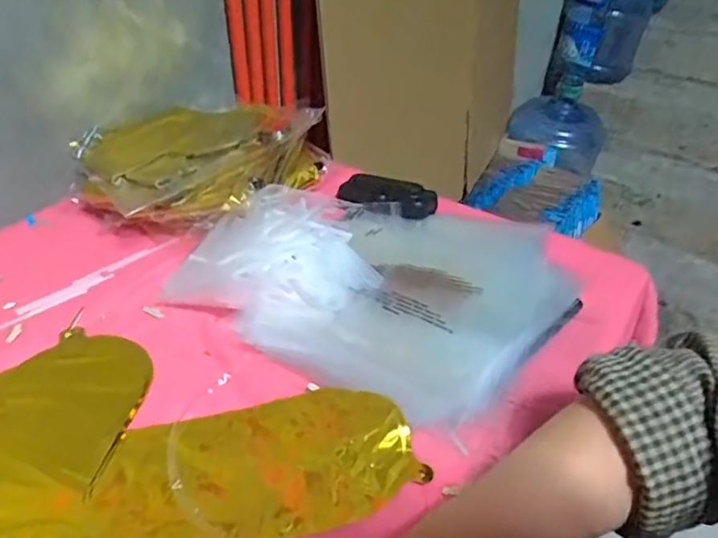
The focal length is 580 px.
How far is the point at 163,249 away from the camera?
595 mm

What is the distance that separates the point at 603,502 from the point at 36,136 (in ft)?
2.092

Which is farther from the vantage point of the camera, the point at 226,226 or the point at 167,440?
the point at 226,226

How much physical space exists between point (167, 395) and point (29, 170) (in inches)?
13.71

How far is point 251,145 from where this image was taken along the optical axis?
2.095 ft

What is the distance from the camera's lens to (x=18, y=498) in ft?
1.245

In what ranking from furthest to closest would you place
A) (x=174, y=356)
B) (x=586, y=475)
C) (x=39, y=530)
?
(x=174, y=356), (x=39, y=530), (x=586, y=475)

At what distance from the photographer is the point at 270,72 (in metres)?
0.878

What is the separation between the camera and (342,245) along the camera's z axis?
549 millimetres

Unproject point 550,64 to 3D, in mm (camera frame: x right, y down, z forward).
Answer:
(494, -526, 1492)

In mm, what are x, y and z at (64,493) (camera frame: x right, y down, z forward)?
(-196, 149, 385)

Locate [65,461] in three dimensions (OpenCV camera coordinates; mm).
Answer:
(-205, 135, 405)

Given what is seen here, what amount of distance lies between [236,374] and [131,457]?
0.098 metres

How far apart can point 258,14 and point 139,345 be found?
1.748ft

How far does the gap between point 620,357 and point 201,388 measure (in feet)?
1.001

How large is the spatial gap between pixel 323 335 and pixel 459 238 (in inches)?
7.34

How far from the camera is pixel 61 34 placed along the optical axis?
0.604m

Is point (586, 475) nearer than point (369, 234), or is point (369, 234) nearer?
point (586, 475)

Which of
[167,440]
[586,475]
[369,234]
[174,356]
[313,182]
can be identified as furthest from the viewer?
[313,182]

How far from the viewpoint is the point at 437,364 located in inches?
16.87

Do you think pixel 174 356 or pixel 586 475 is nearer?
pixel 586 475

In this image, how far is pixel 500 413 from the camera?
414 millimetres

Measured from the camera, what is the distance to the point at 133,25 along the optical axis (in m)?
0.673
